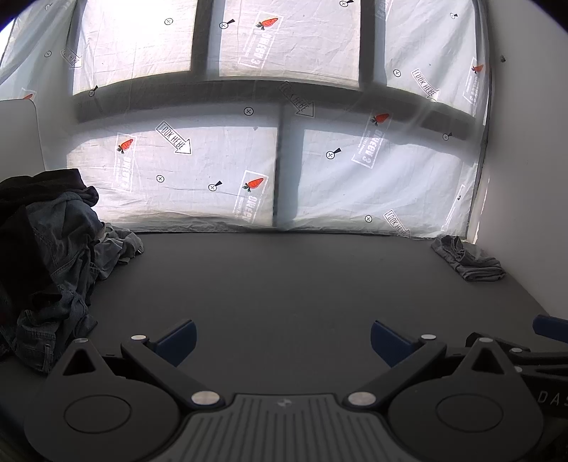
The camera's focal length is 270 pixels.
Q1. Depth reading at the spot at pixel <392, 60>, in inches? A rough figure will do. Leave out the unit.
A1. 26

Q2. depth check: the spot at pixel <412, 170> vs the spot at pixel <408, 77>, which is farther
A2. spot at pixel <412, 170>

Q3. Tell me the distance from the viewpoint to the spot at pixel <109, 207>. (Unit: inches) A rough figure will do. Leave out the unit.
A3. 33

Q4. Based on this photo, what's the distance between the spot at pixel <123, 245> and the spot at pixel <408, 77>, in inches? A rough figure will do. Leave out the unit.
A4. 43

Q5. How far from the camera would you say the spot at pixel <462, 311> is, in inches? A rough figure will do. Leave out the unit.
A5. 23

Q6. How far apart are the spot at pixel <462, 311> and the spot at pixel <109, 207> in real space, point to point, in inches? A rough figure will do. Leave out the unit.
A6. 47

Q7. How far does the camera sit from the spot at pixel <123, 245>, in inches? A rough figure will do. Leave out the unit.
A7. 27

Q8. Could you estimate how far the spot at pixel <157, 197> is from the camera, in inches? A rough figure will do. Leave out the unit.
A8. 34

